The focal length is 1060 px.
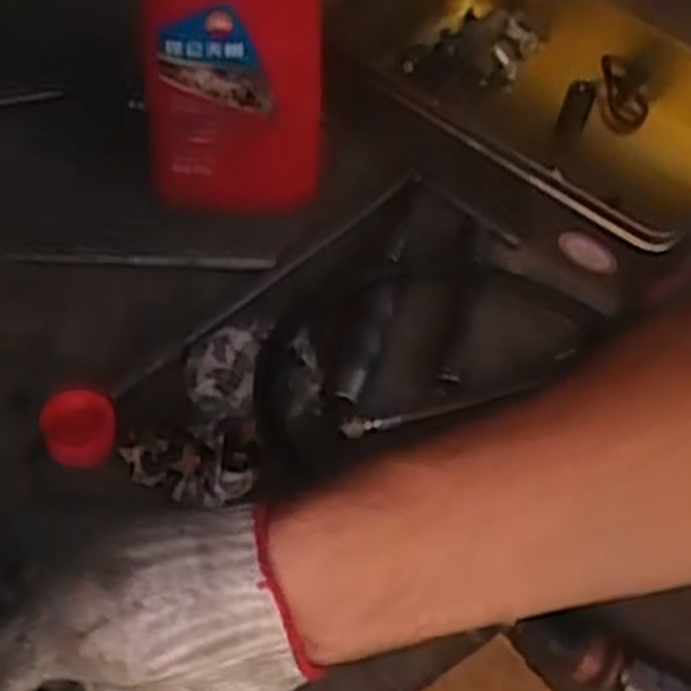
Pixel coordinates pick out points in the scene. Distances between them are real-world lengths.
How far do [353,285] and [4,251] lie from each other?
0.836 feet

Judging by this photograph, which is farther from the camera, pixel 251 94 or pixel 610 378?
pixel 251 94

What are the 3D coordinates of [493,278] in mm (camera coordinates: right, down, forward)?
(106, -47, 779)

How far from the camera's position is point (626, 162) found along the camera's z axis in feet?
3.24

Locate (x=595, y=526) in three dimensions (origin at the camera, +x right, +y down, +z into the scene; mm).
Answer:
(80, 58, 345)

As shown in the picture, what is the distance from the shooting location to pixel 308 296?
2.420 ft

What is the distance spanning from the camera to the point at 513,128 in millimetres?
929

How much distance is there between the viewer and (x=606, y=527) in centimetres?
34.6

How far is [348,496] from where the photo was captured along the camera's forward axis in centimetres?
33.0

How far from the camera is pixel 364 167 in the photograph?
858mm

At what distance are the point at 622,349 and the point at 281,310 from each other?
1.272ft

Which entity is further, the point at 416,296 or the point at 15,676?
the point at 416,296

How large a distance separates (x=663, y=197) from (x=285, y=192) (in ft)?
1.26

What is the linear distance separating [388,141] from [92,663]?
609 mm

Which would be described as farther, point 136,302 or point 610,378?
point 136,302

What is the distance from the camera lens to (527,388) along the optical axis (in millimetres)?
727

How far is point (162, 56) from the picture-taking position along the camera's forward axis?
0.71 m

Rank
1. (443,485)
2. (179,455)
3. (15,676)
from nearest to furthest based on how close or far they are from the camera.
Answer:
1. (15,676)
2. (443,485)
3. (179,455)

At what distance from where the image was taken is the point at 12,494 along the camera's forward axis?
0.65m

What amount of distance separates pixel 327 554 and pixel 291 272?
0.47m

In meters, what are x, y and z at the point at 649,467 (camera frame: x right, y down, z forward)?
(0.096, 0.039, 0.341)

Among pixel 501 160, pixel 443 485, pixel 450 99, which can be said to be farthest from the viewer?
pixel 450 99

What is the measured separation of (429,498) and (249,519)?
0.06m
